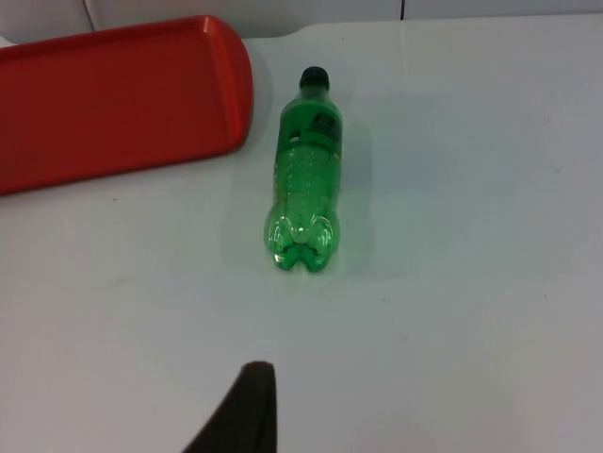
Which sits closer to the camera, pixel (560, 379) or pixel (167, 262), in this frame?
pixel (560, 379)
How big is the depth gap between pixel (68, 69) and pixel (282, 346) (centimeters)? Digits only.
25
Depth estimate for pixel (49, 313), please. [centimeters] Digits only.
47
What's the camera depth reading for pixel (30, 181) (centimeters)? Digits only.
56
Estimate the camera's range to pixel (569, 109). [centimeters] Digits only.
60
